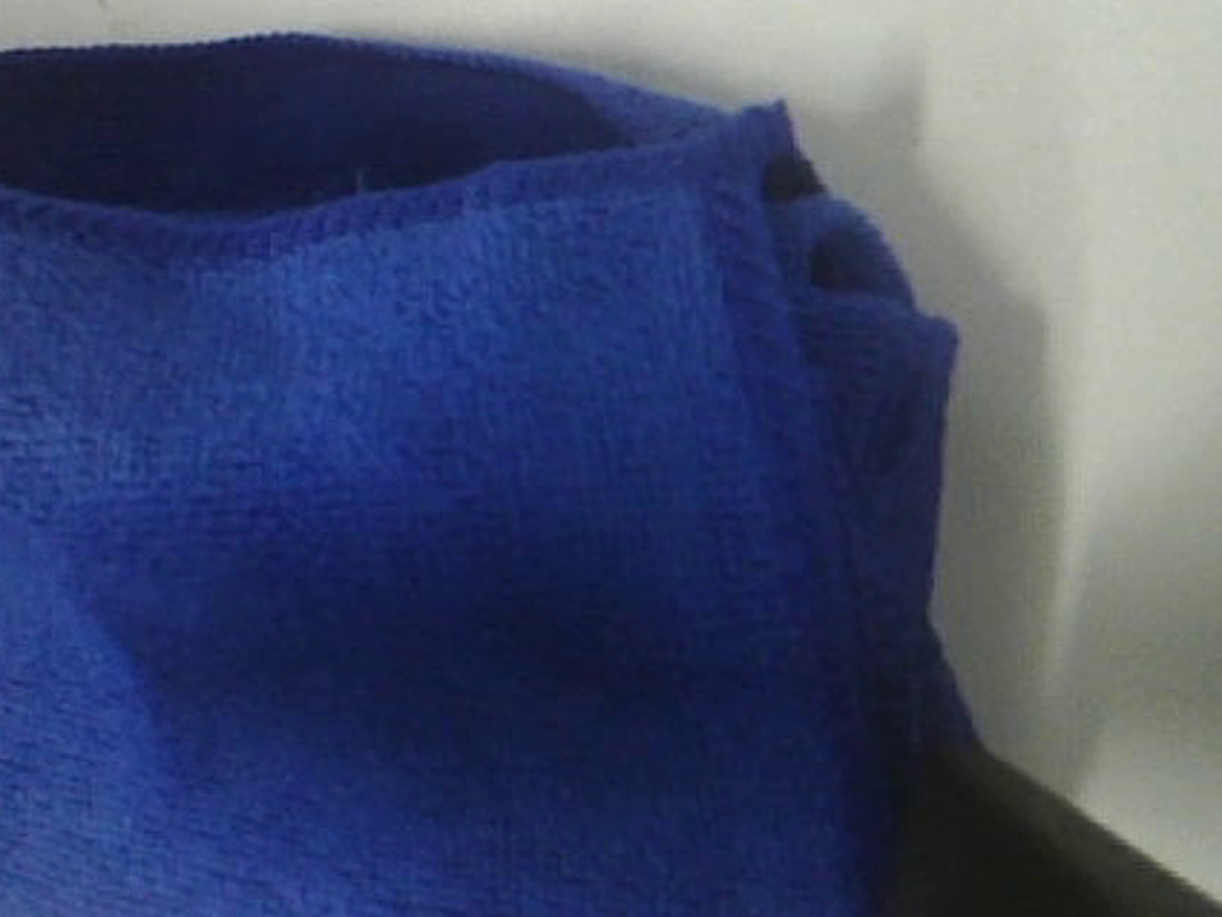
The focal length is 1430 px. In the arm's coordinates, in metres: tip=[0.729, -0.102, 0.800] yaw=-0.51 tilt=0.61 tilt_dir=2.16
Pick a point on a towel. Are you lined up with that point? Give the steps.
Towel: pixel (357, 475)
Spot straight below the gripper: (434, 849)
Offset right in the picture ≈ -0.008 m
Offset up in the picture ≈ 0.031 m
Picture right, in the arm's axes = (cos(yaw), sin(yaw)) = (cos(-0.51), sin(-0.51)) = (0.873, -0.488)
Picture up, in the arm's axes = (-sin(yaw), cos(yaw)) = (0.488, 0.873)
Move = offset right × picture right + offset up × picture up = -0.008 × (0.873, -0.488) + 0.031 × (0.488, 0.873) = (0.008, 0.031) m
Target = tip + move = (0.729, -0.102) + (0.008, 0.031) = (0.737, -0.071) m
Distance to move = √(0.008² + 0.031²) = 0.032 m
Lined up (within 0.02 m)? 0.032 ≥ 0.02, so no
